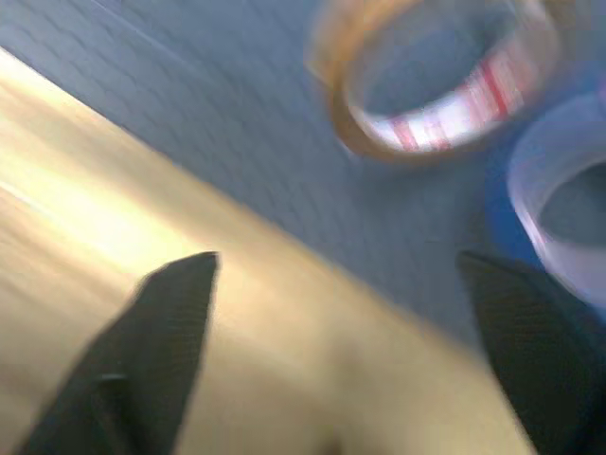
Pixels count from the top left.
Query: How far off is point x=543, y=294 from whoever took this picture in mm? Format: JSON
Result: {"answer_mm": 69}
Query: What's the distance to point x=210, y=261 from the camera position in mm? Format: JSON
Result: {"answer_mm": 95}
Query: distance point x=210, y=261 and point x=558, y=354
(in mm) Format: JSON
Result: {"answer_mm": 76}
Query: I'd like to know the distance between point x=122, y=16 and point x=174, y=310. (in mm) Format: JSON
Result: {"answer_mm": 248}
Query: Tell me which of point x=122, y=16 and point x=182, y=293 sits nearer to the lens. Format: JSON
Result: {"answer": "point x=182, y=293"}
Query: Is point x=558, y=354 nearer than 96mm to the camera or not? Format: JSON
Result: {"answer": true}
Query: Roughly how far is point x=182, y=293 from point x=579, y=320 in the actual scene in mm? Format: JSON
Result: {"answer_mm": 73}
